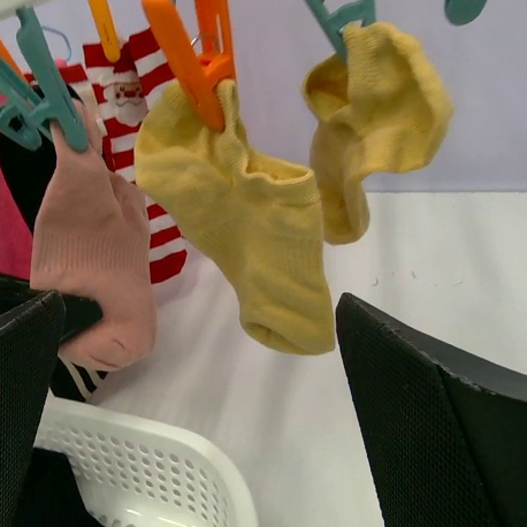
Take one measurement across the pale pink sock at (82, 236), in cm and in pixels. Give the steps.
True size ≈ 7.0 cm
Edges: (33, 241), (149, 231)
Size in pixels = √((149 - 33)² + (241 - 231)²) = 116 px
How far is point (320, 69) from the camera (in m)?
0.200
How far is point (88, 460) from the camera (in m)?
0.334
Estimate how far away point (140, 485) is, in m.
0.322
